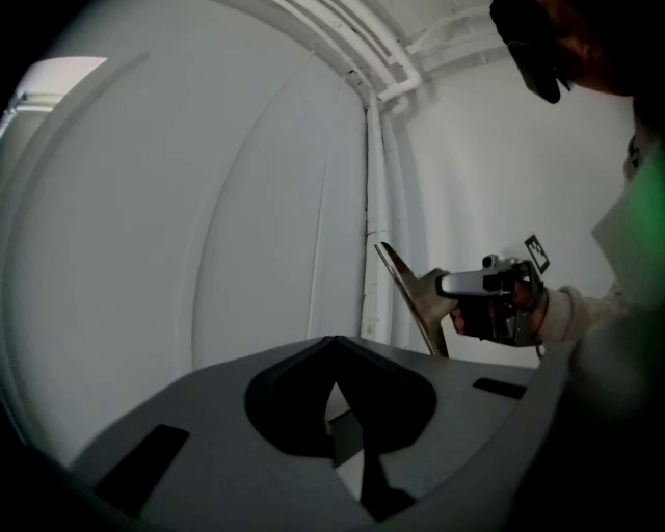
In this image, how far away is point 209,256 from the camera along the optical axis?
11.22 inches

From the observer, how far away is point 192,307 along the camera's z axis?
25.1cm

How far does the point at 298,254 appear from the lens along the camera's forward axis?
1.474ft

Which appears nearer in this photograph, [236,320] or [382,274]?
[236,320]

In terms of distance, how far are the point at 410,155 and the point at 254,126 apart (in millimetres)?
1359

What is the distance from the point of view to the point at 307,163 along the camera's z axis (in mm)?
498

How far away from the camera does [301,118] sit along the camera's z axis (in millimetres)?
491

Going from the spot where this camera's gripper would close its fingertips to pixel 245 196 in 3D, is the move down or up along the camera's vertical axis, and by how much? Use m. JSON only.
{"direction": "up", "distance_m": 0.222}

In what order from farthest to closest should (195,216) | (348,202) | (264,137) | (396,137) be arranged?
(396,137) > (348,202) > (264,137) > (195,216)

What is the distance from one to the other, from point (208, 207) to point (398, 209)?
2.906ft

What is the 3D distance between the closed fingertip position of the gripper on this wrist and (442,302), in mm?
145

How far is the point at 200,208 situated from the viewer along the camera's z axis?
0.892 feet

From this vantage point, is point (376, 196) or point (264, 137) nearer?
point (264, 137)

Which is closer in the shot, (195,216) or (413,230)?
(195,216)

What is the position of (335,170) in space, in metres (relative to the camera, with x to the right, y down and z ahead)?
(0.005, -0.387, 0.599)

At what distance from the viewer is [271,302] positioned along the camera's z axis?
37.8 cm

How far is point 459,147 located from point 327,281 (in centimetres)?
145.8

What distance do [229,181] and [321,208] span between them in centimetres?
30.1

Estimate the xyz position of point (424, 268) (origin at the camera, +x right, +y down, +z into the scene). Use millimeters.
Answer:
(592, 33, 943)

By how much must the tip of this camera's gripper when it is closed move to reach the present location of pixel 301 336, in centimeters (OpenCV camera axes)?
(-10.1, 15.7, 31.5)

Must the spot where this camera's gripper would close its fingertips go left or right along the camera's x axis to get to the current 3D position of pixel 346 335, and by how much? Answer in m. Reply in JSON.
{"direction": "right", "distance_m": 0.039}

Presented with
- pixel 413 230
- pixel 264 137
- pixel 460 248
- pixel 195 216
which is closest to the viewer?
pixel 195 216

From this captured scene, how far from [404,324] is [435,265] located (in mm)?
470

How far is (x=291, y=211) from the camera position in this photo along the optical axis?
44.3cm

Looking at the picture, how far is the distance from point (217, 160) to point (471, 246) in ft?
4.034

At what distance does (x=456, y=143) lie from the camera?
0.884 metres

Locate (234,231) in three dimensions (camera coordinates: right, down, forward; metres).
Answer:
(-0.232, -0.076, 0.326)
